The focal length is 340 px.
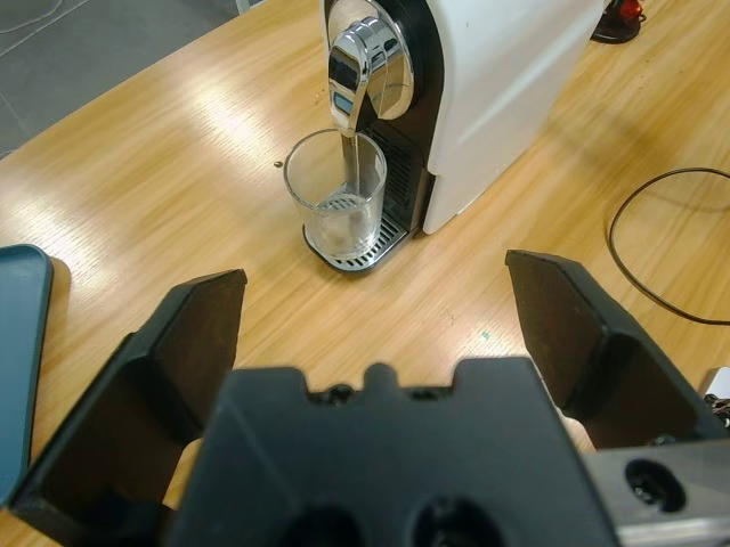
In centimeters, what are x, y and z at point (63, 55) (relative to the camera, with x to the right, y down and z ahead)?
(-148.0, -115.1, 154.6)

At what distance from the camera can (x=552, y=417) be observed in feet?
0.165

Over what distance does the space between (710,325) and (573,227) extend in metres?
0.154

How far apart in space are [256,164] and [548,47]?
0.288m

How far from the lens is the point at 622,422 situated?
74 millimetres

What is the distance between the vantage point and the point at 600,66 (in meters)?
0.434

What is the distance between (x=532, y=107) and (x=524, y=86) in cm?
5.9

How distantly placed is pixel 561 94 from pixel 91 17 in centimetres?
238.7

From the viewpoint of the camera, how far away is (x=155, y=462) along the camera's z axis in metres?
0.077

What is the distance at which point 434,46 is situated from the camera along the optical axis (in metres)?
0.168

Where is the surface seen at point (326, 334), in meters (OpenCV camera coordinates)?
(-0.042, 0.035, 0.307)

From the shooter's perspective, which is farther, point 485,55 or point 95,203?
point 95,203

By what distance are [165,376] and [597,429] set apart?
4.04 inches

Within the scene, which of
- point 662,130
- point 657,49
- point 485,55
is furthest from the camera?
point 657,49

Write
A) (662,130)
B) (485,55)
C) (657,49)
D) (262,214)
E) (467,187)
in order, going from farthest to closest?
(657,49), (662,130), (262,214), (467,187), (485,55)

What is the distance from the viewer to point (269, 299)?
12.54 inches

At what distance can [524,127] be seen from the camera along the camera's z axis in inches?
12.20

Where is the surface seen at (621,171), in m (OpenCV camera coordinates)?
(0.277, -0.138, 0.375)

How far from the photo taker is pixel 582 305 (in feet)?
0.267

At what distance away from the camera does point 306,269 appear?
1.080 feet

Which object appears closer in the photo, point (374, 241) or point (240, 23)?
point (374, 241)

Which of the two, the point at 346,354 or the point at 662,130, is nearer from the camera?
the point at 346,354

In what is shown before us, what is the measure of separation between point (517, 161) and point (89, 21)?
2.394m
